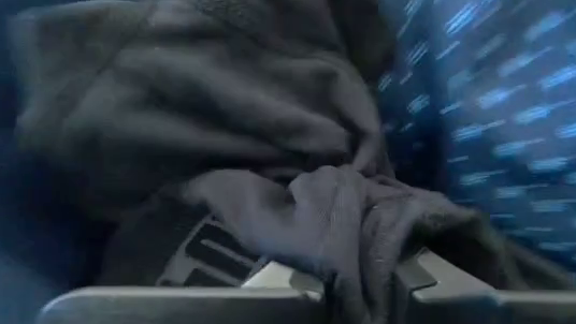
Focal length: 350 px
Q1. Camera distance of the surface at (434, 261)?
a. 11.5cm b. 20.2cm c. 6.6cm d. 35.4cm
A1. c

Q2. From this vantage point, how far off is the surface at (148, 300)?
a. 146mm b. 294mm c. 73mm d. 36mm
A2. d

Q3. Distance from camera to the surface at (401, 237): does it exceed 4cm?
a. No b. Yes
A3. b

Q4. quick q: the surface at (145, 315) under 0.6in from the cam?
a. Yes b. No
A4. b

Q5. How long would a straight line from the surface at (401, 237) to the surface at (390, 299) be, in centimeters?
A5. 1.3cm

